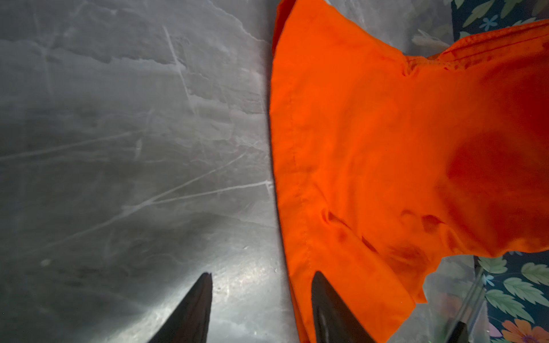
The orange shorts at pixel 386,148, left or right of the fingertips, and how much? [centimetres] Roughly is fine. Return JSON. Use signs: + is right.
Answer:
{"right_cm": 15}
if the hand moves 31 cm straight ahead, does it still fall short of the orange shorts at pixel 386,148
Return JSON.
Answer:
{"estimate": false}
